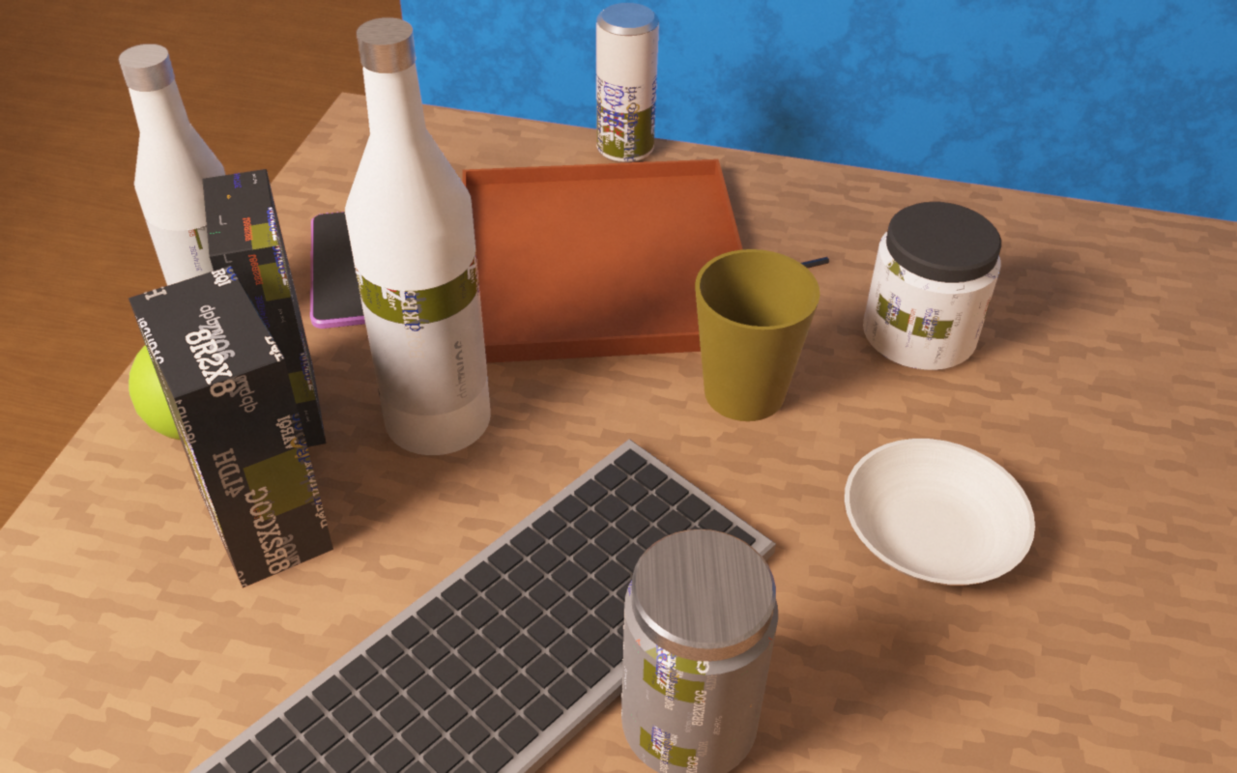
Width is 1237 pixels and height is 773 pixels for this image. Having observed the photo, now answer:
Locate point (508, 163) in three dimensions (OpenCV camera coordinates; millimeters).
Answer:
(-100, -203, 1076)

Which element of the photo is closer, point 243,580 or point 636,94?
point 243,580

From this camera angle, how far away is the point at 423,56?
4.372ft

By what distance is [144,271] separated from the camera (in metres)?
2.33

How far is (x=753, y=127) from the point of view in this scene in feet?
4.25

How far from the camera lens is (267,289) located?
0.72 meters

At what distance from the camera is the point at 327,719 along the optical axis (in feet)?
2.16

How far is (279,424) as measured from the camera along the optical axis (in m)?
0.67

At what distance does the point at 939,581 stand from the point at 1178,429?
0.26 m

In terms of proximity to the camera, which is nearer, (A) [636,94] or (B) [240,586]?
(B) [240,586]

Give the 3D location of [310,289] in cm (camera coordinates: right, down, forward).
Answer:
(-24.5, -7.7, 93.7)

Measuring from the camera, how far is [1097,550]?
2.530ft

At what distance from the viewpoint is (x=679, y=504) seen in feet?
2.53

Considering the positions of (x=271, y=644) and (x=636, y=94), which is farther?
(x=636, y=94)

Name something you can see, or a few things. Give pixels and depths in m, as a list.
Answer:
- cup [751, 353]: 0.789 m
- jar [697, 651]: 0.563 m

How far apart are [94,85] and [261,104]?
1.388 feet

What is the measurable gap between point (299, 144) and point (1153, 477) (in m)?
2.22

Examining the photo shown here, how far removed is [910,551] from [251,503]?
0.41m
